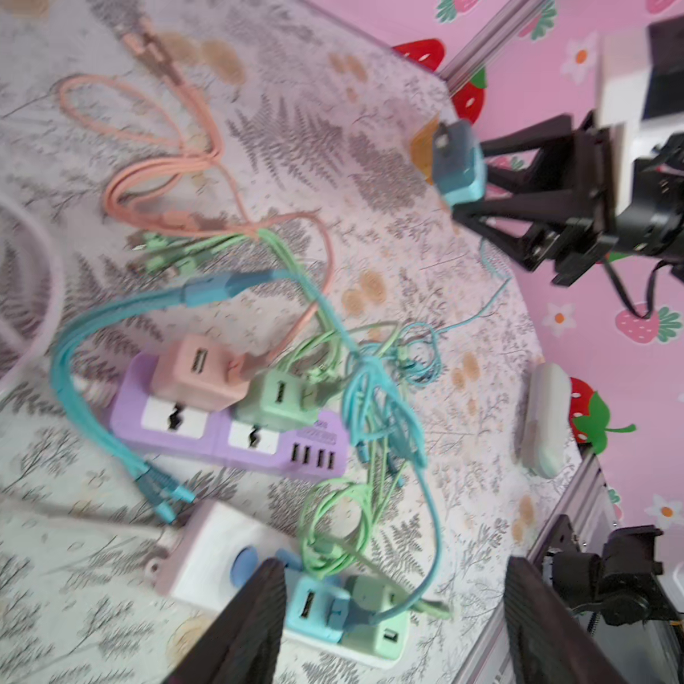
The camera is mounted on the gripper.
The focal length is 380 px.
If this photo were placed immediately to the left of another photo, would the plug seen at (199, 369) be closer to the join than to this photo's outer edge?
No.
Between saying the plug is on the photo's right and saying it is on the photo's left, which is the mistake, the first or the second?
The first.
